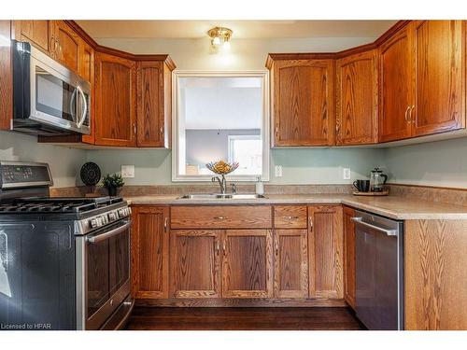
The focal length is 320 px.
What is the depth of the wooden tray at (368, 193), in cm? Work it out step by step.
Edge pixels: (352, 194), (389, 193)
True size ≈ 30.9 cm
Apparent size = √((389 − 352)² + (194 − 193)²) = 37 px
Distance = focal length × true size / apparent size = 320 × 30.9 / 37 = 267.2 cm
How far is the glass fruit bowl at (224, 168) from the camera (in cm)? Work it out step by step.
Edge pixels: (206, 164), (237, 168)
True size ≈ 29.1 cm
Apparent size = √((237 − 206)² + (168 − 164)²) = 31 px
Distance = focal length × true size / apparent size = 320 × 29.1 / 31 = 300.4 cm
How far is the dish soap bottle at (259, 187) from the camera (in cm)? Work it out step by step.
Edge pixels: (259, 176), (259, 196)
True size ≈ 18.2 cm
Apparent size = 196 − 176 = 20 px
Distance = focal length × true size / apparent size = 320 × 18.2 / 20 = 291.2 cm
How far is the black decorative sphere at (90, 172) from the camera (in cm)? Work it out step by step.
Edge pixels: (90, 161), (90, 186)
True size ≈ 22.4 cm
Apparent size = 186 − 161 = 25 px
Distance = focal length × true size / apparent size = 320 × 22.4 / 25 = 286.7 cm
